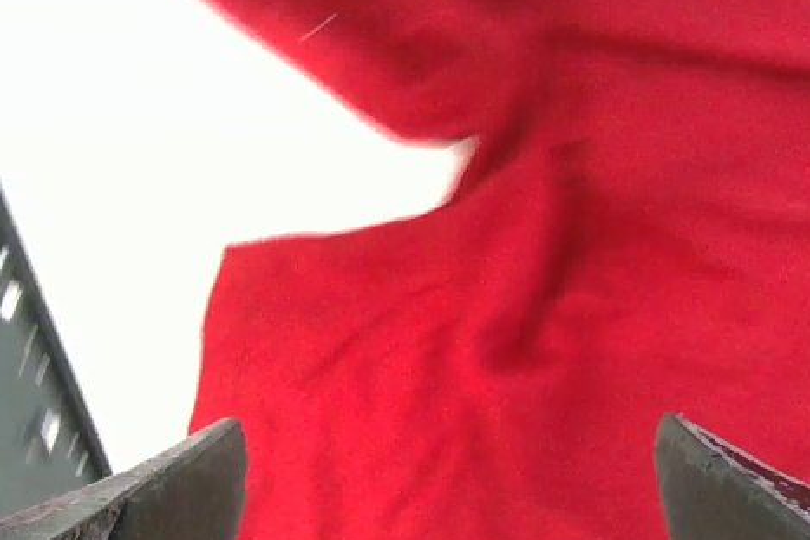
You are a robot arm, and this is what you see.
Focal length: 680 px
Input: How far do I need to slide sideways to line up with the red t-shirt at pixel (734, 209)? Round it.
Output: 11 cm right
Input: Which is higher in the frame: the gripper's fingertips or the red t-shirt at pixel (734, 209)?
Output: The red t-shirt at pixel (734, 209)
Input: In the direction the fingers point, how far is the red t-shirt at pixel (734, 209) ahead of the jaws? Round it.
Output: About 14 cm
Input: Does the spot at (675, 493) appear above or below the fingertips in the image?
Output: Below
